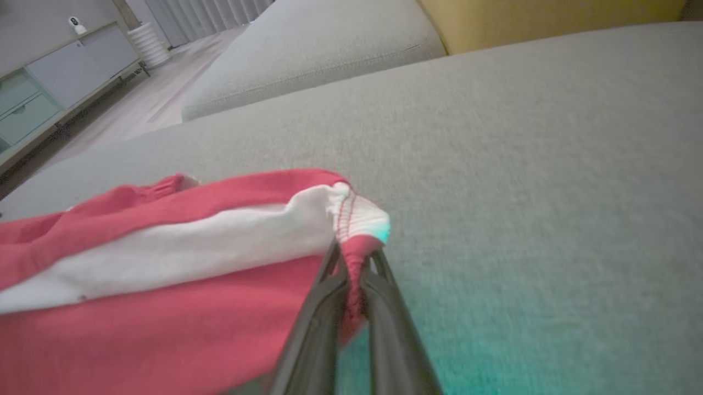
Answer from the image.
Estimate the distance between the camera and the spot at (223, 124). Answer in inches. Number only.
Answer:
11.9
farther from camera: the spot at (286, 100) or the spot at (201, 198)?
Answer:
spot at (286, 100)
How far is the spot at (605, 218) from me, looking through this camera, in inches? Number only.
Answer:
4.8
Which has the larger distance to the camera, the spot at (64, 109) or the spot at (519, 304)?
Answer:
spot at (64, 109)
